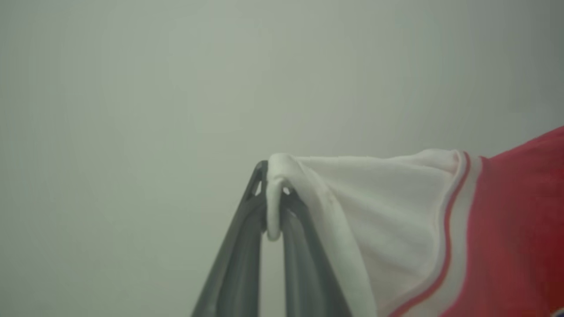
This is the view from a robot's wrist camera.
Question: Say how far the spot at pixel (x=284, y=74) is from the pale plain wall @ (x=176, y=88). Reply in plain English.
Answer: I get 20.7 cm.

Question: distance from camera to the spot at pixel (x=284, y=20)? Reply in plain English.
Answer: The camera is 40.9 cm from the spot at pixel (x=284, y=20).

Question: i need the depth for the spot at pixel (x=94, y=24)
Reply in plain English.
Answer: Looks like 40.2 cm.

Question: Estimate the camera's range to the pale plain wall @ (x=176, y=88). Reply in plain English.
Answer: The depth is 40.8 cm.

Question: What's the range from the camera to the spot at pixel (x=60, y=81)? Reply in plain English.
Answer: Around 40.6 cm.

